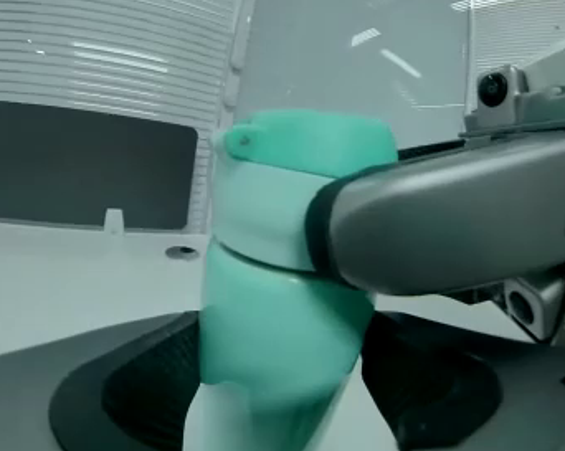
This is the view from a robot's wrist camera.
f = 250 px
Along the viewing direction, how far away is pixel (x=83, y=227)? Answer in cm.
Roughly 47.1 cm
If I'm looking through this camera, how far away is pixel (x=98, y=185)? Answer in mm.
Roughly 460 mm
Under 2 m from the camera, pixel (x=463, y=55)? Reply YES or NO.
YES
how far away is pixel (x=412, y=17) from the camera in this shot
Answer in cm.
Roughly 76.6 cm
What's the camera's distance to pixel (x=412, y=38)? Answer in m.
Roughly 0.797 m
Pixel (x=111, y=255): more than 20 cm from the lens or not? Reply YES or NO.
YES
